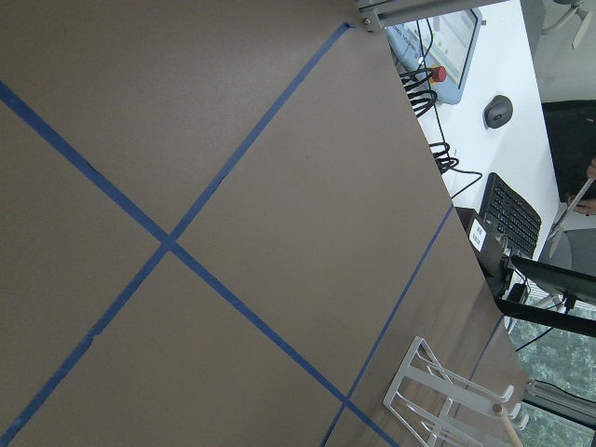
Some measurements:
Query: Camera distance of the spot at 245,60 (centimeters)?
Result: 44.1
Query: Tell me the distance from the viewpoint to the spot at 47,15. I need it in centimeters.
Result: 31.6
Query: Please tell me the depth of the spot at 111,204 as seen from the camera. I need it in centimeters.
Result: 36.8
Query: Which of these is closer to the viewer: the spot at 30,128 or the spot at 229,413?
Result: spot at 30,128
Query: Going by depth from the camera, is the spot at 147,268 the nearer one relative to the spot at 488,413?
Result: Yep
